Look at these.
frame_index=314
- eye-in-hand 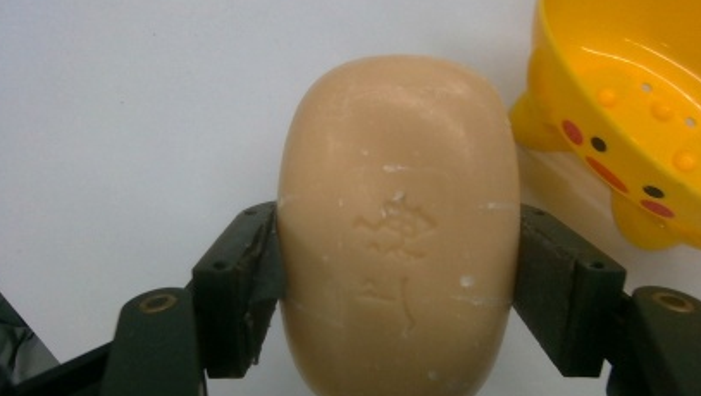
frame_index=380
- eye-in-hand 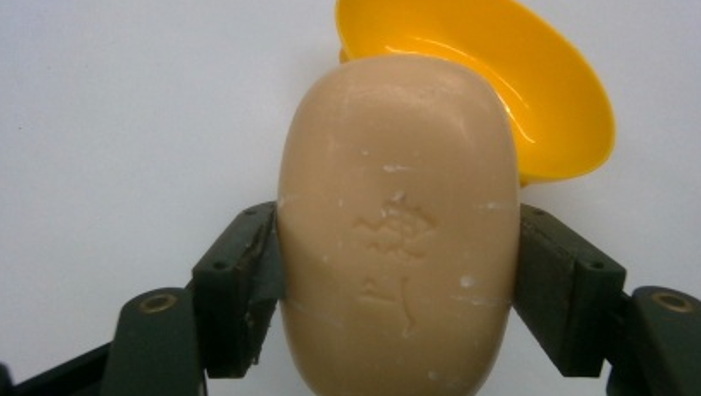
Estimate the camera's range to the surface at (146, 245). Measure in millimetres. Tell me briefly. Looks like 185 millimeters.
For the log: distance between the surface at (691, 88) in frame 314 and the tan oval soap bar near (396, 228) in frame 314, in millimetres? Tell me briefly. approx 145 millimeters
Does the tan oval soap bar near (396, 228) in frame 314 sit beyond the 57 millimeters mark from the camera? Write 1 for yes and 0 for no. 1
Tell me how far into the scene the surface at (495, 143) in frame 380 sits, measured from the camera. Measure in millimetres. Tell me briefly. Approximately 77 millimeters.
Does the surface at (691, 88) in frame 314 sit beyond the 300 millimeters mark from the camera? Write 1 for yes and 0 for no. 0
